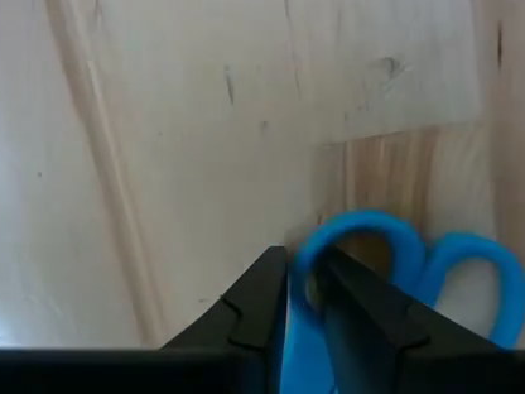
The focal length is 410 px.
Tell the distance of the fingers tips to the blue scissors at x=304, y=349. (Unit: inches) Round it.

1

